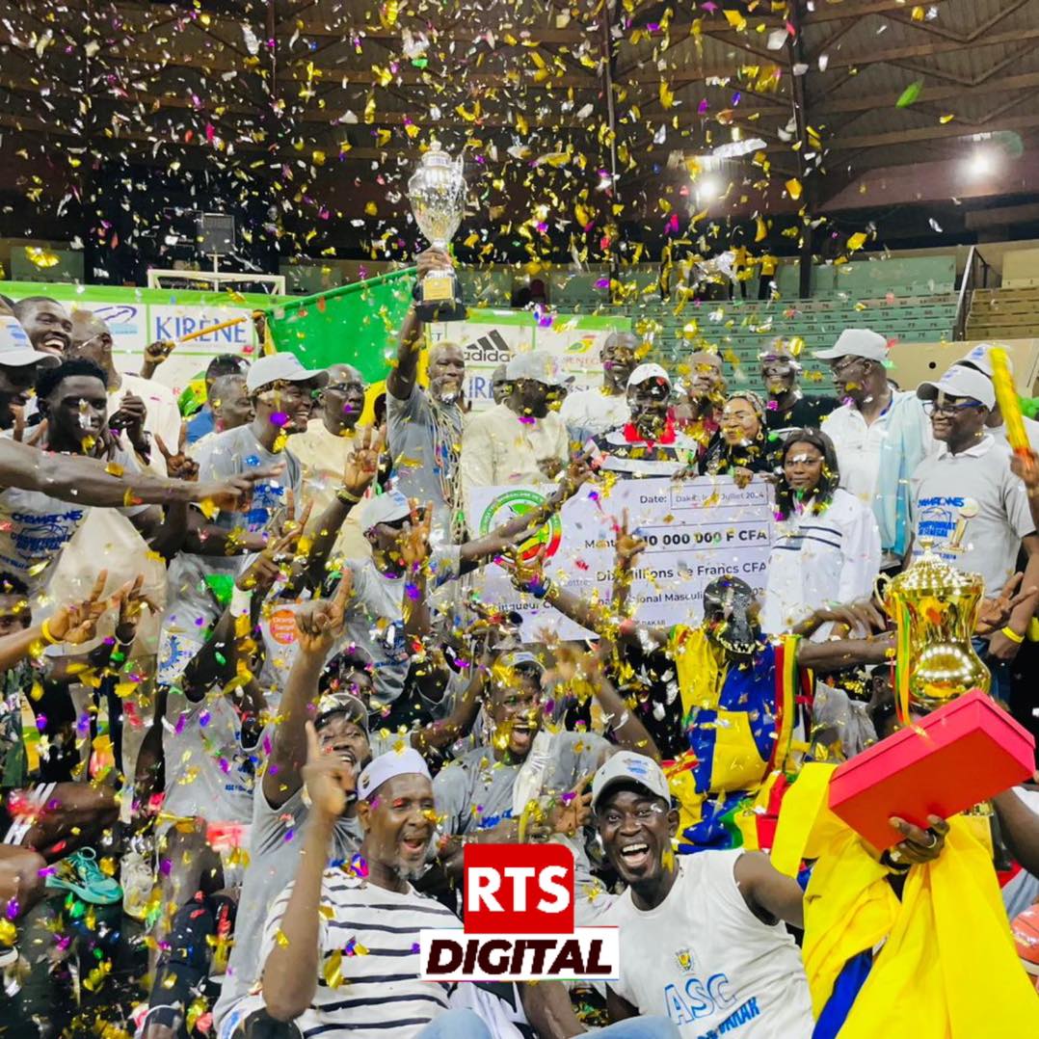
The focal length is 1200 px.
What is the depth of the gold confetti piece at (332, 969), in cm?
240.2
